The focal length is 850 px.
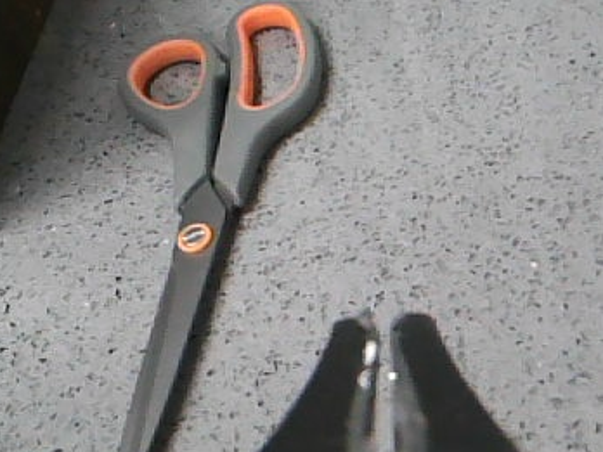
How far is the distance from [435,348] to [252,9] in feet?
0.857

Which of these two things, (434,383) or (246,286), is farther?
(246,286)

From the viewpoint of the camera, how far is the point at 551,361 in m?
0.218

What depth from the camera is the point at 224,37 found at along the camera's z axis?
0.352 m

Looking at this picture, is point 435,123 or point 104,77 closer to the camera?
point 435,123

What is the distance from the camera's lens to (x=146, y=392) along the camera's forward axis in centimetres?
23.8

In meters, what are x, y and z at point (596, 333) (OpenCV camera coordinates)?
(0.077, 0.028, 0.219)

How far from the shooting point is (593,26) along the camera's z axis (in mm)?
296

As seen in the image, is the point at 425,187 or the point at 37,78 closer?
the point at 425,187

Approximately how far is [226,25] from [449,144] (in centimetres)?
12.8

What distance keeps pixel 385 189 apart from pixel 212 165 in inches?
2.37

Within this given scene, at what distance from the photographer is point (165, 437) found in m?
0.235

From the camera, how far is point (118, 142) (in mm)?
322

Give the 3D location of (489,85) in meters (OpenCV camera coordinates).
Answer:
(0.066, -0.049, 0.291)

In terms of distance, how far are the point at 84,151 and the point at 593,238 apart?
0.188m

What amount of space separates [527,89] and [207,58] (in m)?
0.122

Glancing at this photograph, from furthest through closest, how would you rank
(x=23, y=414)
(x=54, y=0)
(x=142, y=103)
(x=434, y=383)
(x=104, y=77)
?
1. (x=54, y=0)
2. (x=104, y=77)
3. (x=142, y=103)
4. (x=23, y=414)
5. (x=434, y=383)

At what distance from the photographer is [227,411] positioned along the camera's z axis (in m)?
0.235

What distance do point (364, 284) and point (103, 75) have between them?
164mm

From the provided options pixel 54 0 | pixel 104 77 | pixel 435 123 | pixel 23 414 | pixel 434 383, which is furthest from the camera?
pixel 54 0

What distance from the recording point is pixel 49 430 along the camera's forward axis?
24.7 centimetres

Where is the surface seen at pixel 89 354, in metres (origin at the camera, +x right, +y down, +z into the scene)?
(-0.061, 0.037, 0.260)

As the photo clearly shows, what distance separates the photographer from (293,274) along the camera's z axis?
0.850 ft
